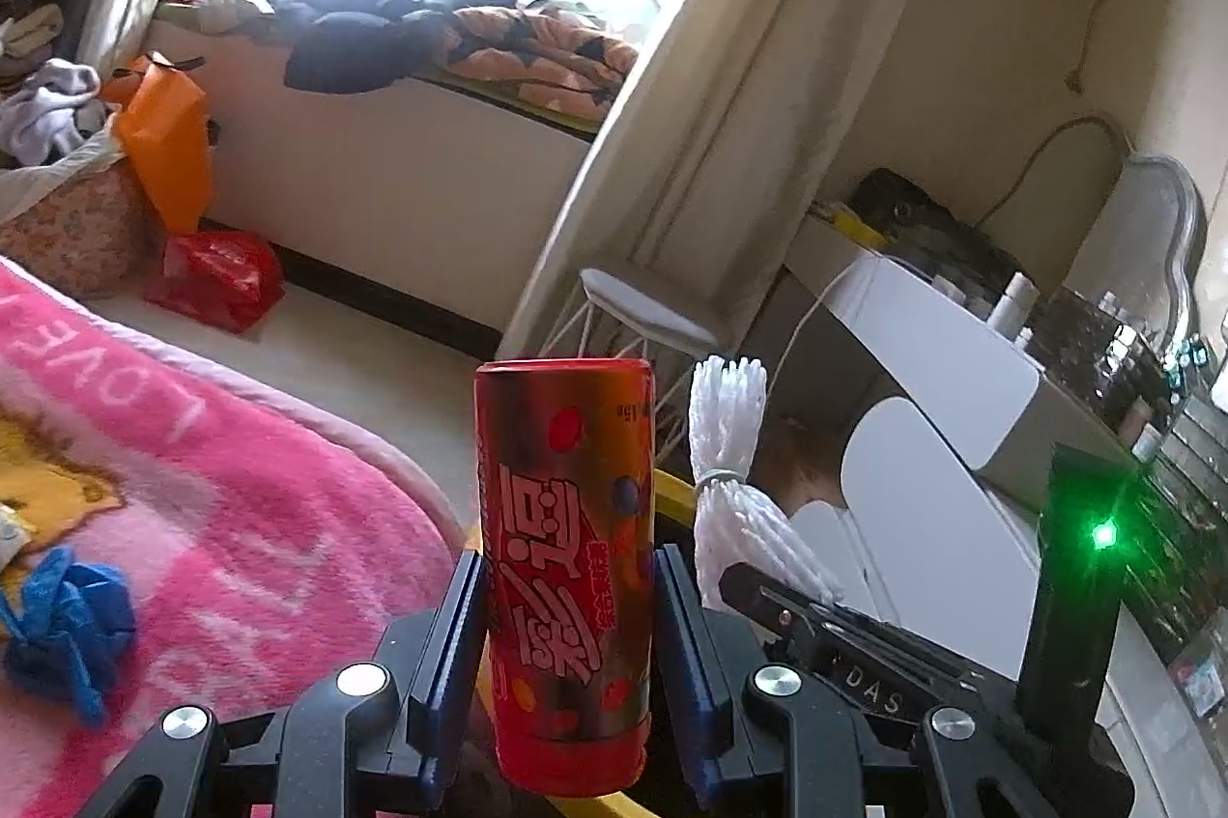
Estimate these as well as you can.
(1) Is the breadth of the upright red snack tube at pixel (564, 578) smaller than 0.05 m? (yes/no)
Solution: yes
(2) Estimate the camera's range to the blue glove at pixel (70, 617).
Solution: around 0.160 m
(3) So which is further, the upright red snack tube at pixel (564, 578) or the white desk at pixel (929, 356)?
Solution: the white desk
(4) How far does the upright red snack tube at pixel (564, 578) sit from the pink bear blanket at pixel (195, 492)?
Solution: around 0.260 m
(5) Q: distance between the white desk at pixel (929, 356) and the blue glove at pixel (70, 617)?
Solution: around 0.859 m
